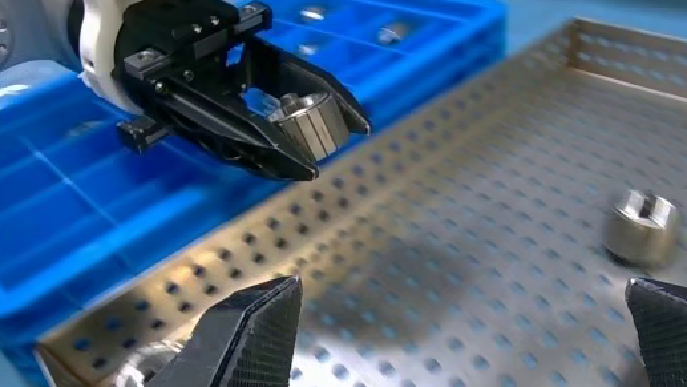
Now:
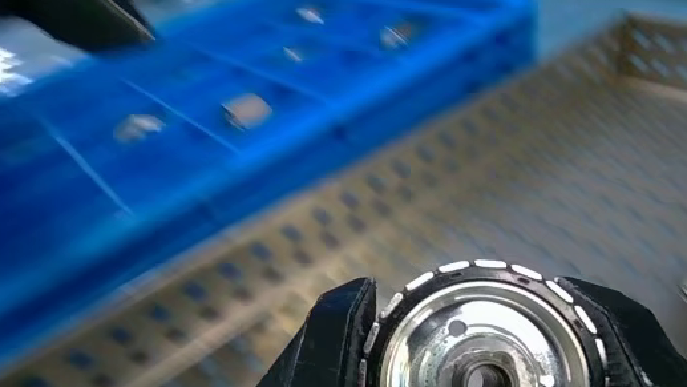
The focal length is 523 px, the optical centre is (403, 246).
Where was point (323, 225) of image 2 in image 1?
[358, 174]
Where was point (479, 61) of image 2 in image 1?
[465, 54]
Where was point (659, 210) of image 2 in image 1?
[600, 164]
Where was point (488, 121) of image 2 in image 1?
[473, 100]
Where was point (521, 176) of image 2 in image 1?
[498, 142]
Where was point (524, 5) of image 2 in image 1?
[497, 12]
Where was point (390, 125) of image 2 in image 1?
[402, 102]
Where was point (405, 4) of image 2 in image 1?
[397, 7]
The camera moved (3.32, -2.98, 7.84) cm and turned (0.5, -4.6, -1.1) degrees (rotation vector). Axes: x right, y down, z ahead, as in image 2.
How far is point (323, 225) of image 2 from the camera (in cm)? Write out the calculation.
Match in image 1: (358, 174)
Lens distortion: small
Corrected for the turn = (358, 174) rotated by (-0.5, 4.6, 1.1) degrees = (401, 178)
Disparity in x = 401 − 323 = 78 px
Pixels from centre = 401 − 403 = -2 px
Depth = (focal length × move right − pixels from centre × move ahead) / disparity = (523 × 3.32 − (-2) × 7.84) / 78 = (1736.36 − (-15.68)) / 78 = 1752.04 / 78 = 22.5 cm
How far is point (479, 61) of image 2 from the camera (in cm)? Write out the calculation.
Match in image 1: (465, 54)
Lens distortion: small
Corrected for the turn = (465, 54) rotated by (-0.5, 4.6, 1.1) degrees = (512, 58)
Disparity in x = 512 − 479 = 33 px
Pixels from centre = 512 − 403 = 109 px
Depth = (focal length × move right − pixels from centre × move ahead) / disparity = (523 × 3.32 − 109 × 7.84) / 33 = (1736.36 − 854.56) / 33 = 881.8 / 33 = 26.7 cm
